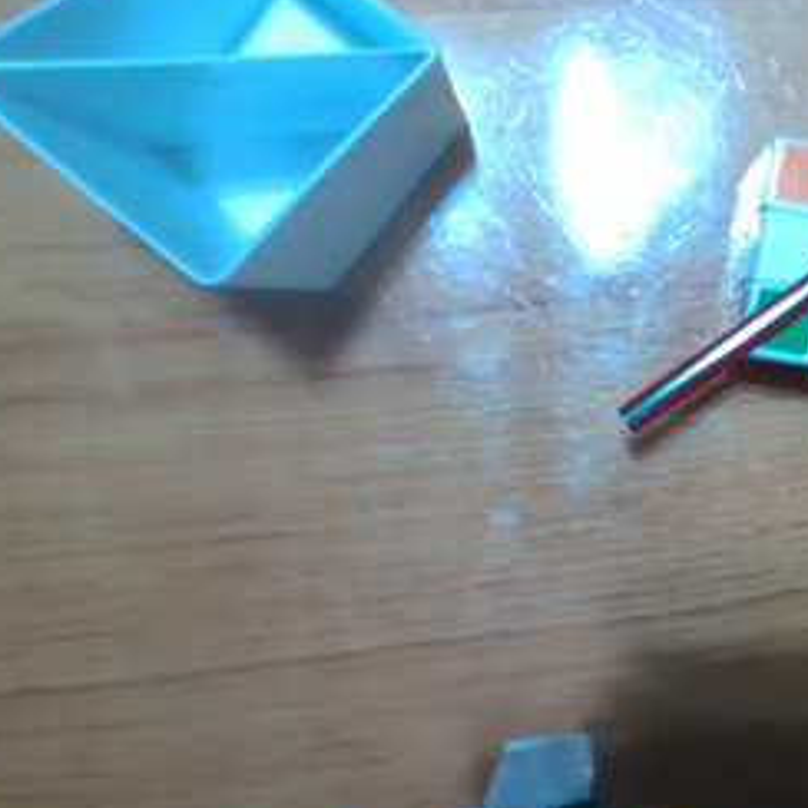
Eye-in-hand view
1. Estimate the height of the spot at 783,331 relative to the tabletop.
5.4cm
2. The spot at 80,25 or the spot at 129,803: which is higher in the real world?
the spot at 80,25
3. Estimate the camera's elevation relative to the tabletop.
42.5cm
